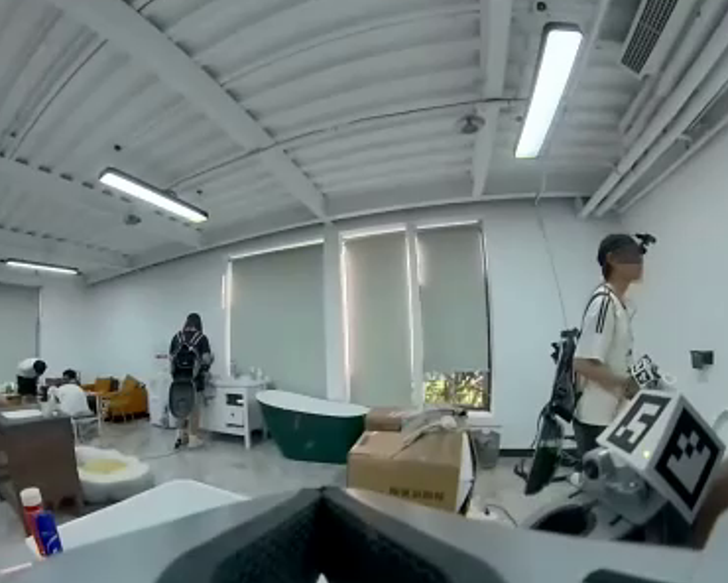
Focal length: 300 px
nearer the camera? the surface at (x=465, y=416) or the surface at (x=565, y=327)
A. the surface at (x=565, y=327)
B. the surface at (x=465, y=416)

B. the surface at (x=465, y=416)

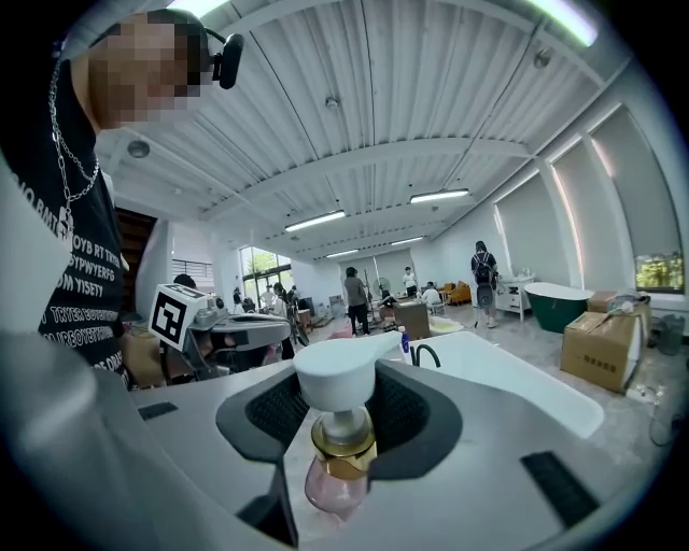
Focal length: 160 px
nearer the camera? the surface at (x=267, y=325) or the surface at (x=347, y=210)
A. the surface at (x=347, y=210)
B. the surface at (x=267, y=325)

B. the surface at (x=267, y=325)

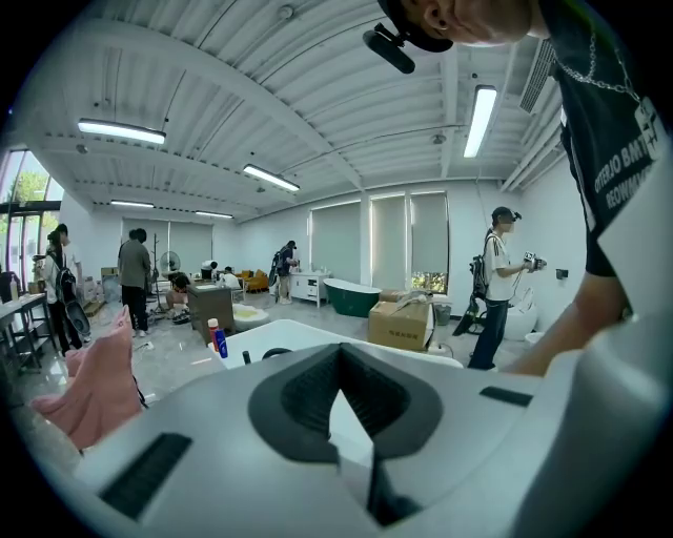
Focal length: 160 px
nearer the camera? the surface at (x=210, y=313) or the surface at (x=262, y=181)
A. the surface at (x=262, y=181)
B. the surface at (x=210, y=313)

B. the surface at (x=210, y=313)

